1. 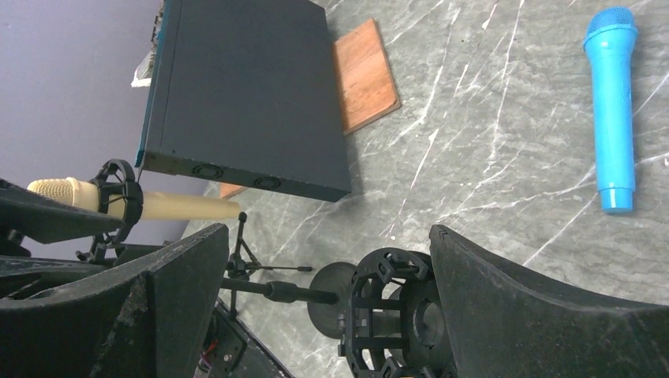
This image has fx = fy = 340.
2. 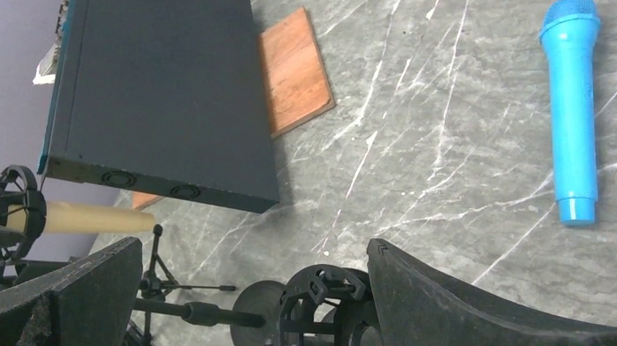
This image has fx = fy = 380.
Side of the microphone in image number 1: right.
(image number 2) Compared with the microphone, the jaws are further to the left in the image.
